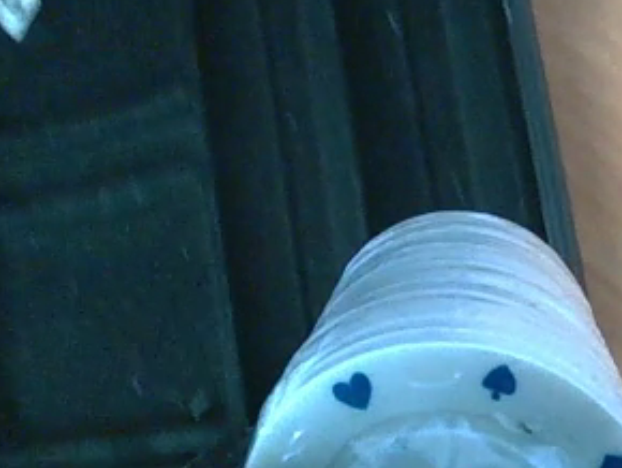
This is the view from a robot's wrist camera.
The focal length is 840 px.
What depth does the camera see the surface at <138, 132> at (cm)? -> 26.8 centimetres
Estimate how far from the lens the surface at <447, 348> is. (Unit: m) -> 0.072 metres
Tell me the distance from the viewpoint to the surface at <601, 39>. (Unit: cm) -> 22.6 centimetres
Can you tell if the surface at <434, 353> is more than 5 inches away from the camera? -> no
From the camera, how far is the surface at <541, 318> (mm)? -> 81 millimetres
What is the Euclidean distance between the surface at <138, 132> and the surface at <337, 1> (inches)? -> 2.9 inches
